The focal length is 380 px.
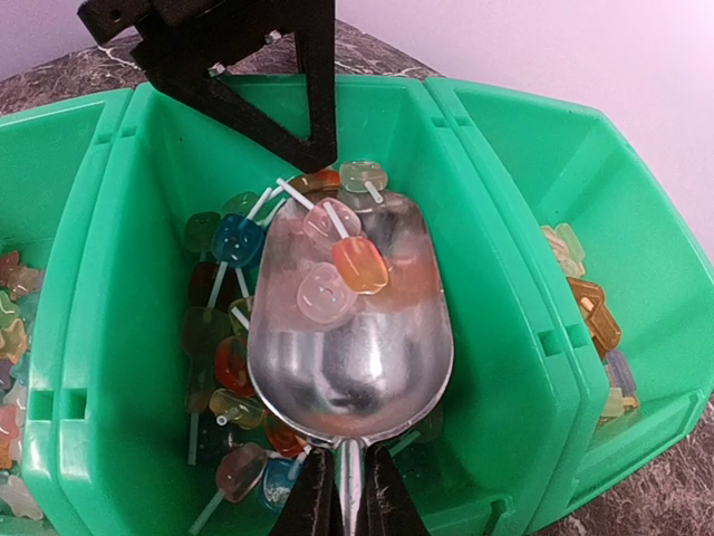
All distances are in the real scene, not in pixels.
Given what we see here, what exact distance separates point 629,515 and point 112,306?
26.3 centimetres

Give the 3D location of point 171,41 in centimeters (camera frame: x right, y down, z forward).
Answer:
(-5.2, -6.8, 9.2)

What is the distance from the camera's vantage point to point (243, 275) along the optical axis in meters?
0.15

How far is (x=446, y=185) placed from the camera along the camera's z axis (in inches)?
4.81

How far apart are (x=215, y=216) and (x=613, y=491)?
25.9 cm

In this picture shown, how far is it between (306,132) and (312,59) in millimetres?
40

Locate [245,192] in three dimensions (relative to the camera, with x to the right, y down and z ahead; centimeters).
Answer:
(-4.6, -3.5, 16.8)

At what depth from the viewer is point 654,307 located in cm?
15.2

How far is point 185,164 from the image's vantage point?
0.490 ft

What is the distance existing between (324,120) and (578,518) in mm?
227

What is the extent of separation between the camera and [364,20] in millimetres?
516

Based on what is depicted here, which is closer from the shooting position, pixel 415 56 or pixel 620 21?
pixel 620 21

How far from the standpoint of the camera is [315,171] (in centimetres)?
15.3

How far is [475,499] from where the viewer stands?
0.305ft

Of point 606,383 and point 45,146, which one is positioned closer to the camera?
point 606,383

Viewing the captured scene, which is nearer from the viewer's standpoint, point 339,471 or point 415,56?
point 339,471

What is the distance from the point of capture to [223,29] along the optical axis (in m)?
0.10
